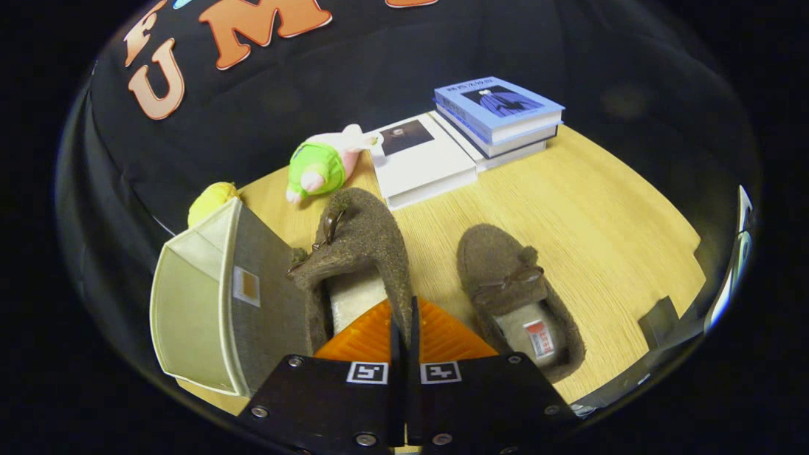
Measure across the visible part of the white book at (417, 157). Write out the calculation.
Real size ≈ 15.6 cm
Edges: (376, 173), (457, 144)
Size in the image = √((457 - 376)² + (173 - 144)²) = 86 px
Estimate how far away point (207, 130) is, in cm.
54.8
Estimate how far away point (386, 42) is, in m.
0.54
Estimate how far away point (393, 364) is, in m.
0.07
